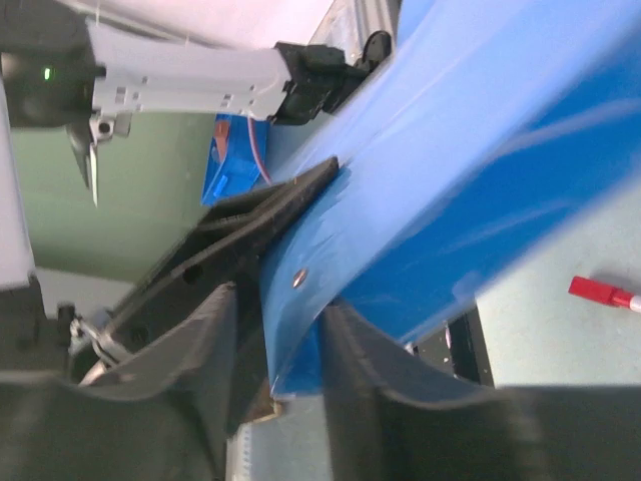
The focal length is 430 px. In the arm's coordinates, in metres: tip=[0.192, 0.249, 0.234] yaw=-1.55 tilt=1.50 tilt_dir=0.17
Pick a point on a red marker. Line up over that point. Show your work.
Red marker: pixel (600, 293)
Spot straight below the gripper: (293, 292)
Error right in the picture: about -0.007 m, after correcting for the viewing angle (in raw pixels, the point is right of the landing spot)
Error up in the picture: about 0.038 m
Picture right, in the arm's axes = (cos(yaw), sin(yaw)) = (cos(-1.55), sin(-1.55)) = (0.021, -1.000)
Picture up, in the arm's axes = (-sin(yaw), cos(yaw)) = (1.000, 0.021)
Move = error right * picture right + error up * picture up = -0.007 * (0.021, -1.000) + 0.038 * (1.000, 0.021) = (0.038, 0.008) m
Target = tip + move = (0.192, 0.249) + (0.038, 0.008) = (0.230, 0.257) m
Distance to move = sqrt(0.038^2 + 0.008^2) = 0.039 m
Lined up already (within 0.02 m)? 0.039 >= 0.02, so no
